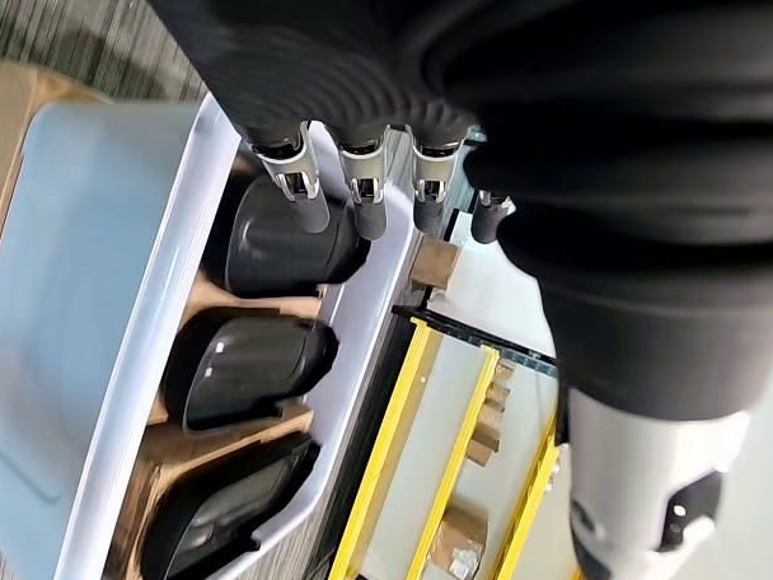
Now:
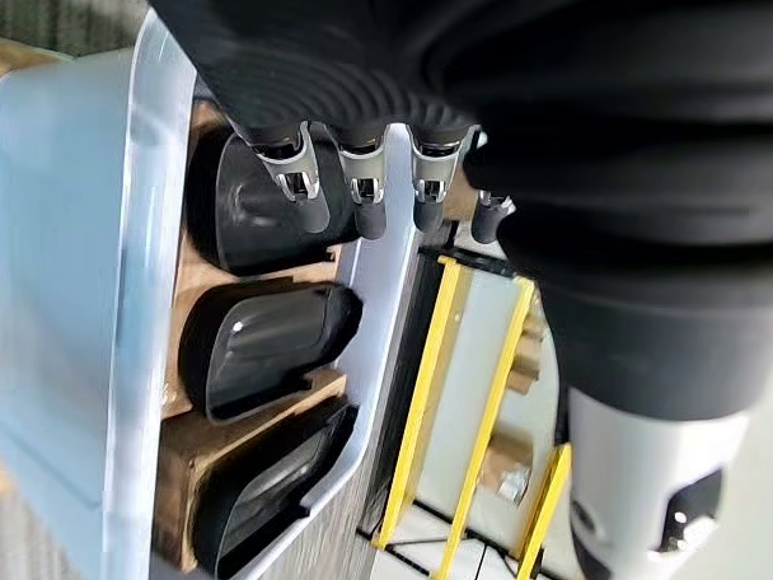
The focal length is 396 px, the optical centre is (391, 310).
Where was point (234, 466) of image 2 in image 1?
[195, 483]
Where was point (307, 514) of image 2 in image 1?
[257, 548]
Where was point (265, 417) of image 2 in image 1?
[232, 438]
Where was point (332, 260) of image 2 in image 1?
[319, 297]
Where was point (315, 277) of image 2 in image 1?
[300, 312]
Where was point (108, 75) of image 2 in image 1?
[161, 118]
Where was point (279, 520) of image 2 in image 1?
[228, 550]
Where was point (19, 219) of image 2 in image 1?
[41, 224]
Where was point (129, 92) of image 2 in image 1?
[188, 134]
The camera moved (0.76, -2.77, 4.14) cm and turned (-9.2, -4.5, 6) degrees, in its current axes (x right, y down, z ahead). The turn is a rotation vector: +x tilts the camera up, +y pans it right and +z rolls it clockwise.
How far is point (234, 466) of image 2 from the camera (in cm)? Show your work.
Match in image 1: (195, 483)
Lens distortion: small
Corrected for the turn = (195, 483) rotated by (9.2, 4.5, -6) degrees = (256, 423)
Disparity in y = 423 − 466 = -43 px
Pixels from centre = 423 − 310 = 113 px
Depth = (focal length × move down − pixels from centre × move ahead) / disparity = (396 × (-2.77) − 113 × 4.14) / (-43) = (-1096.92 − 467.82) / (-43) = -1564.74 / (-43) = 36.4 cm
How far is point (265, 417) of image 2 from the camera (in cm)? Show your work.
Match in image 1: (232, 438)
Lens distortion: small
Corrected for the turn = (232, 438) rotated by (9.2, 4.5, -6) degrees = (283, 382)
Disparity in y = 382 − 417 = -35 px
Pixels from centre = 382 − 310 = 72 px
Depth = (focal length × move down − pixels from centre × move ahead) / disparity = (396 × (-2.77) − 72 × 4.14) / (-35) = (-1096.92 − 298.08) / (-35) = -1395 / (-35) = 39.9 cm
